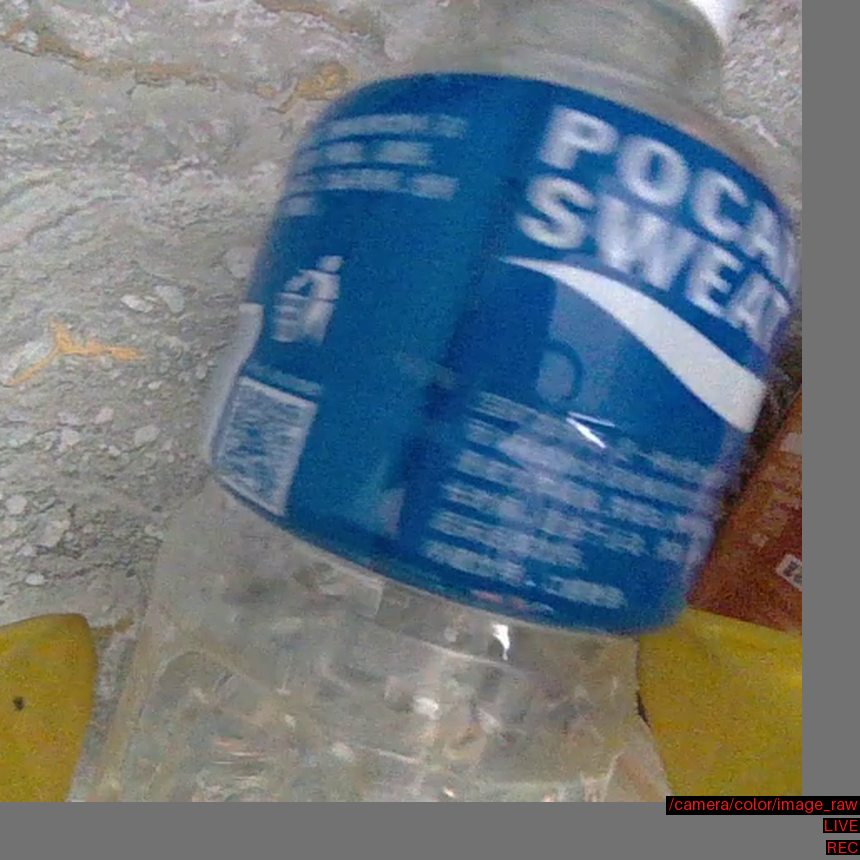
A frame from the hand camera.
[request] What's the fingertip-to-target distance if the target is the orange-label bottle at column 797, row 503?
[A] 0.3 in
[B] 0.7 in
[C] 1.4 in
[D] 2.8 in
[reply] [D] 2.8 in
